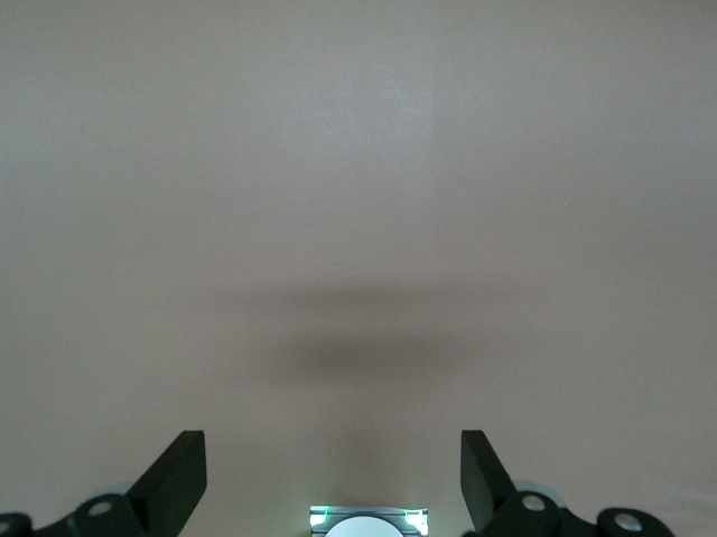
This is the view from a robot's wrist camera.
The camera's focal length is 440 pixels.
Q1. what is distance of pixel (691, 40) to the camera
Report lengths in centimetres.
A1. 55.4 centimetres

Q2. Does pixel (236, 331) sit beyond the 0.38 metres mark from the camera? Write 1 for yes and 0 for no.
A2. 1

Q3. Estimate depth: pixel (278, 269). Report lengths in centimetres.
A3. 63.4 centimetres

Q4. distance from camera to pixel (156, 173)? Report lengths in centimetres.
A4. 61.0 centimetres

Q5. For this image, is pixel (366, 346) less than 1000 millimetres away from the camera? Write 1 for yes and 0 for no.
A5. 1

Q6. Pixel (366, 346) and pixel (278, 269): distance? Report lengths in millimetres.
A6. 175 millimetres

